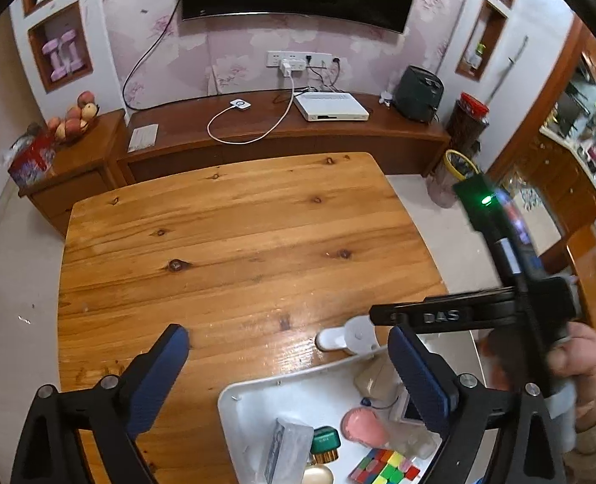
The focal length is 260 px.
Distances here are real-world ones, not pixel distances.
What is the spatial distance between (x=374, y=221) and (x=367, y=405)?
295 mm

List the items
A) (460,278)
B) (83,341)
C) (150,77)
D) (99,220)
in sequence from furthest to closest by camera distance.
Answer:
1. (460,278)
2. (150,77)
3. (99,220)
4. (83,341)

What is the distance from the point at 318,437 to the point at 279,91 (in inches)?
54.55

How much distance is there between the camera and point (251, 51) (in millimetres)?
961

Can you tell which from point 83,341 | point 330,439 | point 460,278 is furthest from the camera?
point 460,278

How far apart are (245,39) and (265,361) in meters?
1.240

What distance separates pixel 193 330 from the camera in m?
0.302

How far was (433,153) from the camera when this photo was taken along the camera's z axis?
1.360 m

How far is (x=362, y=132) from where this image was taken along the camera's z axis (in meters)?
1.098

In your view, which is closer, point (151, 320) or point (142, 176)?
point (151, 320)

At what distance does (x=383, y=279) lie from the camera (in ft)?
1.250

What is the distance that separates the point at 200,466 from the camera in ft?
0.686

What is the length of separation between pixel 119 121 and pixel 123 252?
857mm

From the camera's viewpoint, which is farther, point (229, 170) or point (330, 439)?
point (229, 170)

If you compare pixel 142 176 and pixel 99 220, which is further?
pixel 142 176

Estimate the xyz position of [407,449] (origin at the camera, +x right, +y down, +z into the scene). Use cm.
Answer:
(14.3, 25.7, 22.7)

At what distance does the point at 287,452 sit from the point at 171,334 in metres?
0.204

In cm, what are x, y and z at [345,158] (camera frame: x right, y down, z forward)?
(10.0, -17.3, 51.5)

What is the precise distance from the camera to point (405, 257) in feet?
1.340

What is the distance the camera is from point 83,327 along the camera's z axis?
268 millimetres

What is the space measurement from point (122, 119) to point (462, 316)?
4.141 ft

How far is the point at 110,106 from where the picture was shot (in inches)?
32.79

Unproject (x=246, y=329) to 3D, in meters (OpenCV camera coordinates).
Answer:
(-0.065, 0.112, 0.315)
